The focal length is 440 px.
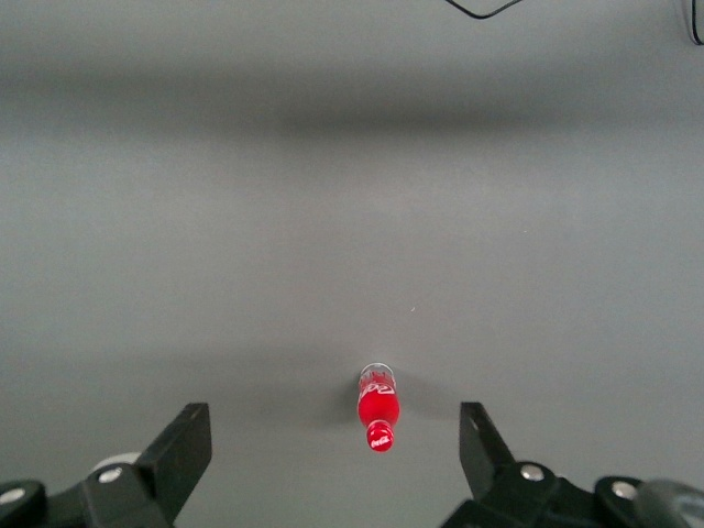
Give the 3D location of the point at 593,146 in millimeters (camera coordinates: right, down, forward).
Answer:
(328, -160, 614)

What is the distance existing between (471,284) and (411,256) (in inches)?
3.73

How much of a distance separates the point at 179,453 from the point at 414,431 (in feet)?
1.913

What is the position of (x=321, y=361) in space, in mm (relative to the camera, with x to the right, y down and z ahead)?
(-54, 147, 638)

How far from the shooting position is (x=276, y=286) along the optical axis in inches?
24.81

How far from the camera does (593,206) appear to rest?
619 millimetres

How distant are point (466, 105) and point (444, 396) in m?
0.421

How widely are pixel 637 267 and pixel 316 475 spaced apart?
559mm

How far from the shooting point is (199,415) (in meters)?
0.133

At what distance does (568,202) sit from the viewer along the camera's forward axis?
61.9 centimetres

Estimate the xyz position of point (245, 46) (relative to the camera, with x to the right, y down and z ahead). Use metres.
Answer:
(-0.156, -0.295, 0.605)

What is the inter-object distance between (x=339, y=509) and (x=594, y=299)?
0.492 metres

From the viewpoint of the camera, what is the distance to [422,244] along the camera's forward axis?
62.7 cm

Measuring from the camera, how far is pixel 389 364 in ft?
2.102

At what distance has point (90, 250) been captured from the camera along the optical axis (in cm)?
62.6

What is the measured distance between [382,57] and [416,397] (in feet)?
1.602

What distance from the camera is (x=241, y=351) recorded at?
0.637 metres

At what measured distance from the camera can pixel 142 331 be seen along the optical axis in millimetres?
636
